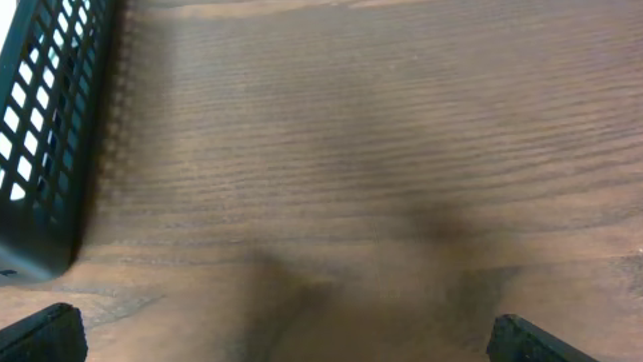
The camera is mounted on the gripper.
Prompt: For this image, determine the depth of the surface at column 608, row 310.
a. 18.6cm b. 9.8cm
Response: a

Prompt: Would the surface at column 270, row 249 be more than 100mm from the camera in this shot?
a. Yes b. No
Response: a

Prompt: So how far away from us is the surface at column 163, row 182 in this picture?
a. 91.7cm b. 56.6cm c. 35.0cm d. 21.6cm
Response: d

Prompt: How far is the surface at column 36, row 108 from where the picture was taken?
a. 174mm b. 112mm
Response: a

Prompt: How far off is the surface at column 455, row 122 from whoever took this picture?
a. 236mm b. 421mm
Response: a

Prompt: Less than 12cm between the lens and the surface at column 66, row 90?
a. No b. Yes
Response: a

